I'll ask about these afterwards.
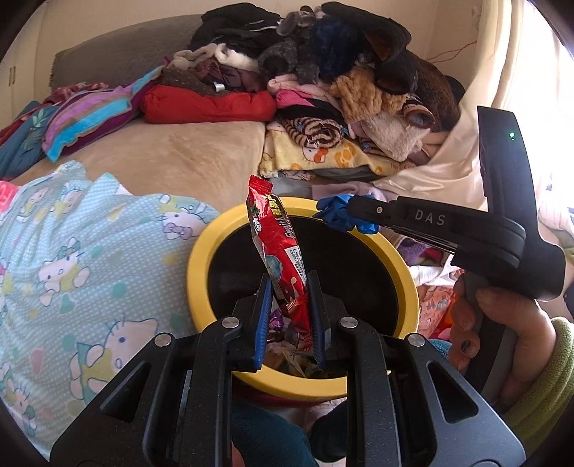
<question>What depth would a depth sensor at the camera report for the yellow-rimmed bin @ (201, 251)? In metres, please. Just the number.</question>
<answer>0.222</answer>
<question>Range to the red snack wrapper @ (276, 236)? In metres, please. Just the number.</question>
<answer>0.122</answer>
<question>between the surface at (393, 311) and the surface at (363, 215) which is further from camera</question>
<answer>surface at (393, 311)</answer>
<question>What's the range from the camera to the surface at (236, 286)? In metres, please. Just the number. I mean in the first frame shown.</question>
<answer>0.243</answer>
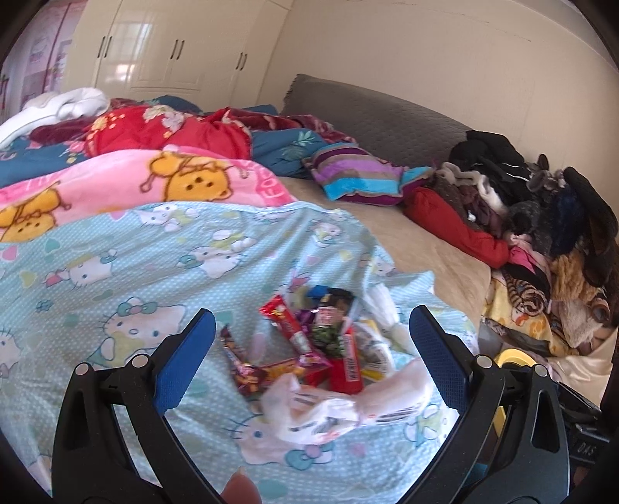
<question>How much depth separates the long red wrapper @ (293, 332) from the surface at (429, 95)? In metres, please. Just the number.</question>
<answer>1.152</answer>
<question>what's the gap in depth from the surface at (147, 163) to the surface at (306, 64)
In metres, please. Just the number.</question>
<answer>1.636</answer>
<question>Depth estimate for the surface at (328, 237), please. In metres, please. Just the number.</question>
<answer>0.498</answer>
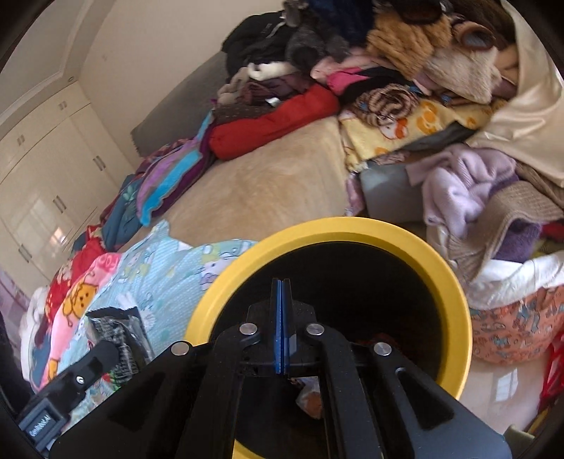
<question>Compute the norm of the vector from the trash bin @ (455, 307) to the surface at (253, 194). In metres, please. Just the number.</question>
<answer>0.420</answer>
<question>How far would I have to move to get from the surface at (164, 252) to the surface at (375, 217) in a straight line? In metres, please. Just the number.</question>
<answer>0.669</answer>
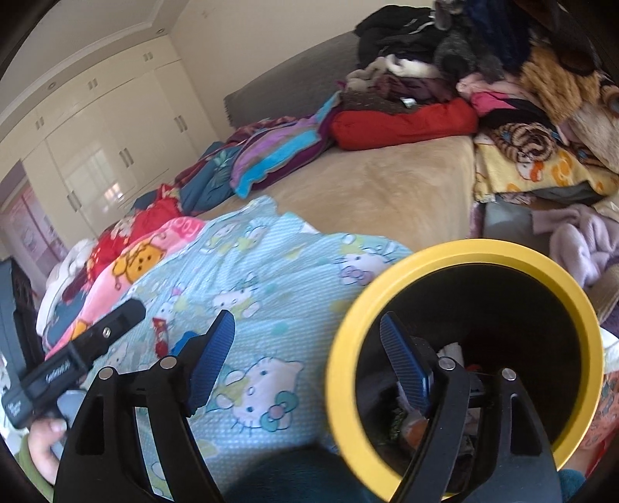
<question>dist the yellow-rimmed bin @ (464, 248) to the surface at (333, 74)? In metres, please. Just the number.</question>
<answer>1.475</answer>
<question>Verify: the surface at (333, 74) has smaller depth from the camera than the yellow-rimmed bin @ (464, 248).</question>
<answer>No.</answer>
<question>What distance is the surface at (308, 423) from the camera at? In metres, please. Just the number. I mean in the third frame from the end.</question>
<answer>0.140</answer>
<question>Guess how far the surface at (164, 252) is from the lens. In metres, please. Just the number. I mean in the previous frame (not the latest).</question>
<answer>0.400</answer>
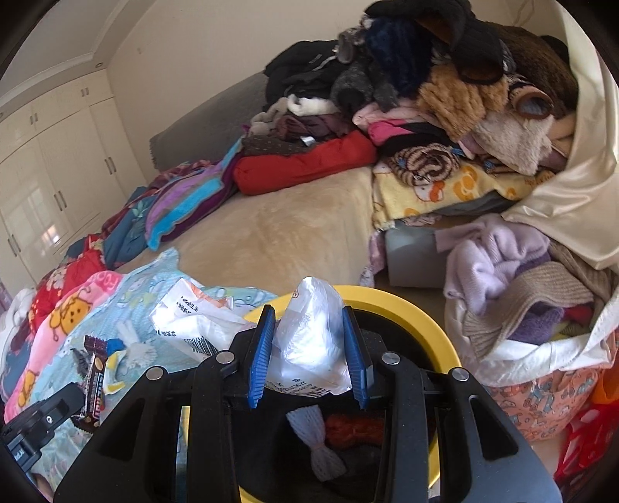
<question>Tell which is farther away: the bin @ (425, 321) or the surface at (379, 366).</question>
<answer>bin @ (425, 321)</answer>
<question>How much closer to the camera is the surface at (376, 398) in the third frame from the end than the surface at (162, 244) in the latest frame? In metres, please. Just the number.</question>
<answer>0.694</answer>
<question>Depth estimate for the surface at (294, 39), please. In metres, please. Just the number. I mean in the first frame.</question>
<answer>0.663</answer>
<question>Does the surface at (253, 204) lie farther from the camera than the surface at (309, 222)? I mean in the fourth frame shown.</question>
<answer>Yes.</answer>
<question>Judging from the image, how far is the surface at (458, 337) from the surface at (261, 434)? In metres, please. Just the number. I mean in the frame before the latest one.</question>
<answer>0.296</answer>
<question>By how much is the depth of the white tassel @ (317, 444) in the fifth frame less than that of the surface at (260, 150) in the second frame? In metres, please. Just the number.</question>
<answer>0.480</answer>
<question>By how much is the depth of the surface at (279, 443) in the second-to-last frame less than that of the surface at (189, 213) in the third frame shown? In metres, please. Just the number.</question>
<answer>0.411</answer>
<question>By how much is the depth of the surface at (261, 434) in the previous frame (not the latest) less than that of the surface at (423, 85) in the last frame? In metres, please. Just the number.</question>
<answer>0.287</answer>
